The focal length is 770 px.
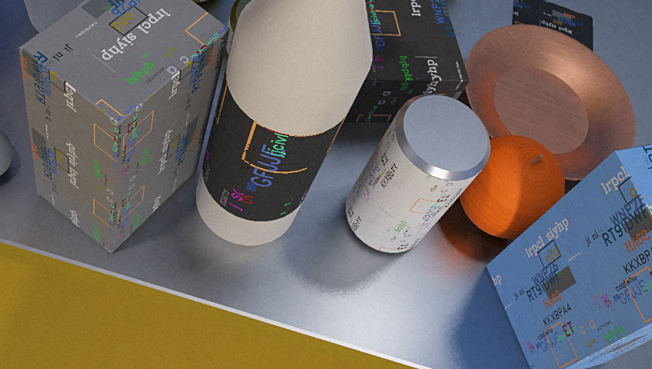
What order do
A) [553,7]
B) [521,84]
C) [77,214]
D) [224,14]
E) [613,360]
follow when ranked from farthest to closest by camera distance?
[553,7] > [521,84] > [224,14] > [613,360] > [77,214]

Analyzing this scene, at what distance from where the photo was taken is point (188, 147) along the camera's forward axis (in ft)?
1.694

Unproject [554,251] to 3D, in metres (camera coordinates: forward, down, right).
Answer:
(0.517, 0.045, 0.154)

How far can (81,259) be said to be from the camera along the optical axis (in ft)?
1.696

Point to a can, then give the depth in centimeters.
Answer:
[417,172], 48.4 centimeters

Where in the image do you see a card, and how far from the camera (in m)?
(554,19), 0.756 m

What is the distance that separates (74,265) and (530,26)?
0.455 meters

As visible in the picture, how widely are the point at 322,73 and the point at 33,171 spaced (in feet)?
0.842

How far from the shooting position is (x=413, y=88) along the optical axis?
60.2 cm

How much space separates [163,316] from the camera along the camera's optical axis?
57.29 inches

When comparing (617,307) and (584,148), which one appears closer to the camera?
(617,307)

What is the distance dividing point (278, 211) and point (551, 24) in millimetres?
390

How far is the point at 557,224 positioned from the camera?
0.510 metres

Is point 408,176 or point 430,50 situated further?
point 430,50

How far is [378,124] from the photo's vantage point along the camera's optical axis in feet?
2.093

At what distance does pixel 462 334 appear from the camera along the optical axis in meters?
0.564

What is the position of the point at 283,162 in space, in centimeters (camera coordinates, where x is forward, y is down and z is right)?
(45.3, -1.3, -2.5)

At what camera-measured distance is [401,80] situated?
0.590 metres

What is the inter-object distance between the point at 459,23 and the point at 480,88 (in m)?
0.085
